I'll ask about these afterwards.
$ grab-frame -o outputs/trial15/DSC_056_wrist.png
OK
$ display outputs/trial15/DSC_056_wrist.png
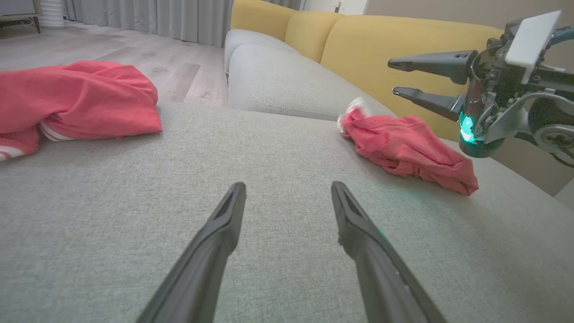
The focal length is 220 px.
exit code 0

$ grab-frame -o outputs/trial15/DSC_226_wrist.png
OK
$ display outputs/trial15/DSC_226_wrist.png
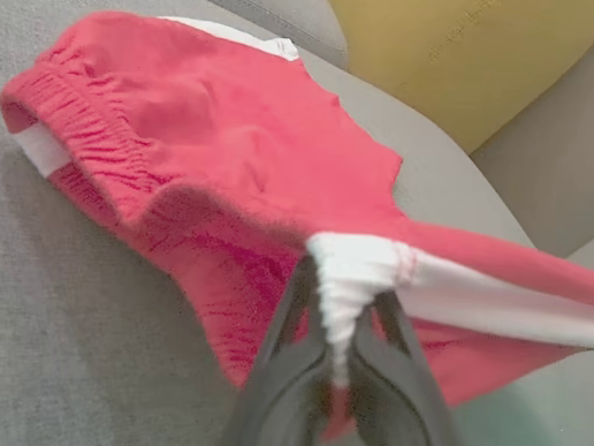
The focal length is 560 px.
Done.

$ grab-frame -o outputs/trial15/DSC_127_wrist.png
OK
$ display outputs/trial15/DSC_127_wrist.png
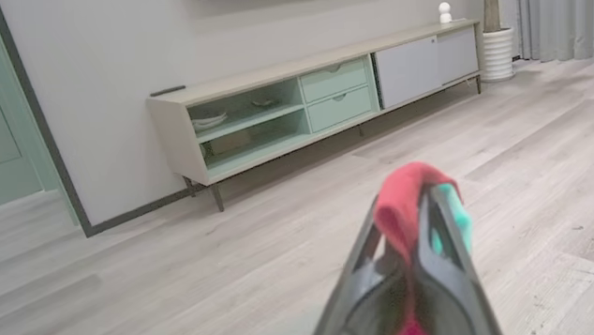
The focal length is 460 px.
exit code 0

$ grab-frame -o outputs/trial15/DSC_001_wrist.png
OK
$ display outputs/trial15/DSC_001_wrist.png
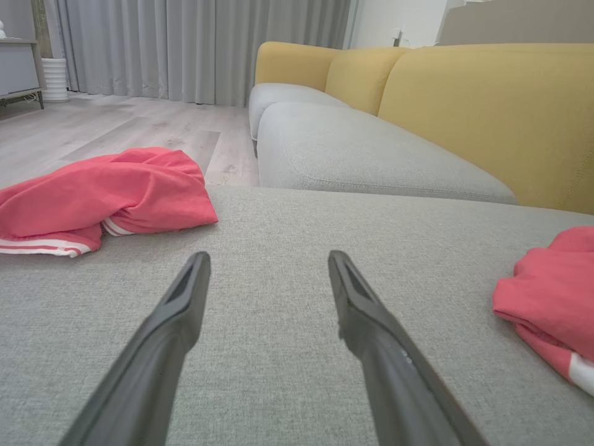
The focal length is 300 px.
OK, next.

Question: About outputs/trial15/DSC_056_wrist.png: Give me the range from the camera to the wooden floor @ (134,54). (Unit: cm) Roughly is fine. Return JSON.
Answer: {"answer_cm": 189}

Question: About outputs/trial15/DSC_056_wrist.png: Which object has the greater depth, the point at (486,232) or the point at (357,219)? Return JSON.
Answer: {"answer": "point at (486,232)"}

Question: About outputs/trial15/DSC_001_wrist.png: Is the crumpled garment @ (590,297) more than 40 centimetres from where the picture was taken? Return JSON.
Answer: {"answer": false}

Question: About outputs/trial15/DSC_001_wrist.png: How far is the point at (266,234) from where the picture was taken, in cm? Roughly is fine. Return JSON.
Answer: {"answer_cm": 30}

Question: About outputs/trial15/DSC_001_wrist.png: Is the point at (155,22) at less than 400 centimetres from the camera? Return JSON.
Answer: {"answer": true}

